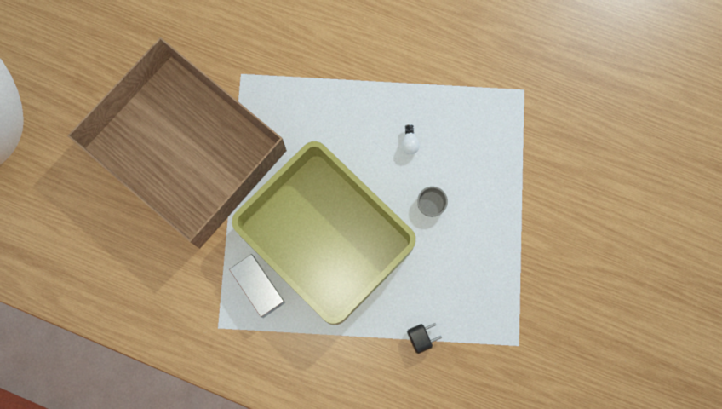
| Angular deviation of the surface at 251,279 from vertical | 90° |
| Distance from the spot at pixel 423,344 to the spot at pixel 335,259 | 172 mm |
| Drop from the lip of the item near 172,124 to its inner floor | 67 mm |
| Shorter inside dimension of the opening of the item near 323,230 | 155 mm |
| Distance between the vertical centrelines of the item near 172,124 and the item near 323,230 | 244 mm |
